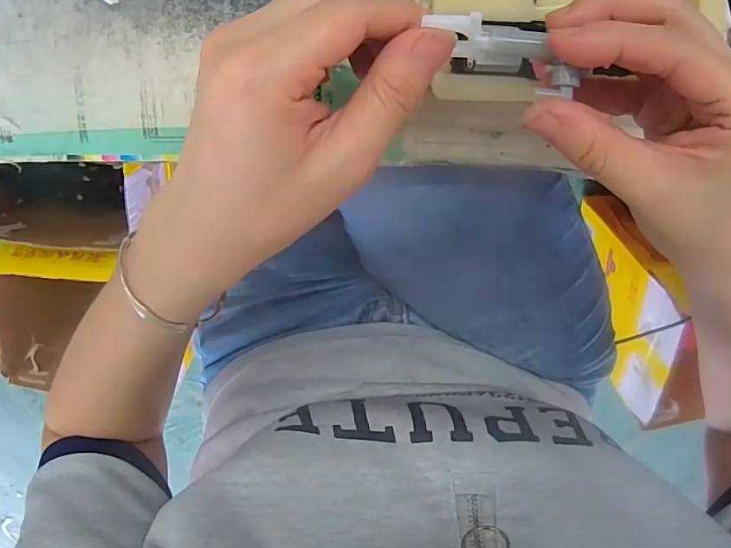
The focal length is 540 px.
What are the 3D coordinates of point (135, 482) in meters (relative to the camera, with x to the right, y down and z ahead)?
(-0.118, 0.110, 0.241)

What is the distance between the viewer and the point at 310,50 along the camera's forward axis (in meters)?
0.139

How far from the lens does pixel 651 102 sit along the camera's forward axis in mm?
168

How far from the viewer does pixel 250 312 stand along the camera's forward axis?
39.3 centimetres

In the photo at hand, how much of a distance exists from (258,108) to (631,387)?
0.793m

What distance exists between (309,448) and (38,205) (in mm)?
723

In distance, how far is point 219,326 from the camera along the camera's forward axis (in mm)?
402

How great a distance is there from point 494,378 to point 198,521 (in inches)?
8.28

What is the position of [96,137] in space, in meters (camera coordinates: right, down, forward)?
(-0.139, -0.066, 0.242)

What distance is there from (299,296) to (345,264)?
0.044m

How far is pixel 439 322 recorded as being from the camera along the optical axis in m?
0.353

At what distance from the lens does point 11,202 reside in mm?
708

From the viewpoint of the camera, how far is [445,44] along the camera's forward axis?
154mm

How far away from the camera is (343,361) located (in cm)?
33.9

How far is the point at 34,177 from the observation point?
2.267ft

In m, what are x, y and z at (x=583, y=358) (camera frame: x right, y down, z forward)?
(0.158, 0.064, 0.363)

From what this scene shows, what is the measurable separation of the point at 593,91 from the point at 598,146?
32mm
